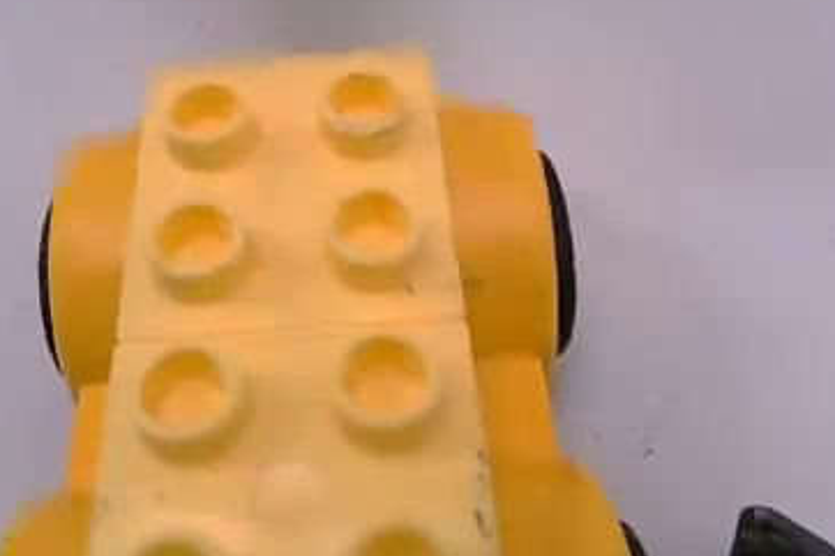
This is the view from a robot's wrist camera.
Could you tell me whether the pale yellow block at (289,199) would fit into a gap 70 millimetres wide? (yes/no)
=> Yes.
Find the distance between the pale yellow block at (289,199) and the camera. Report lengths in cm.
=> 9.1 centimetres.
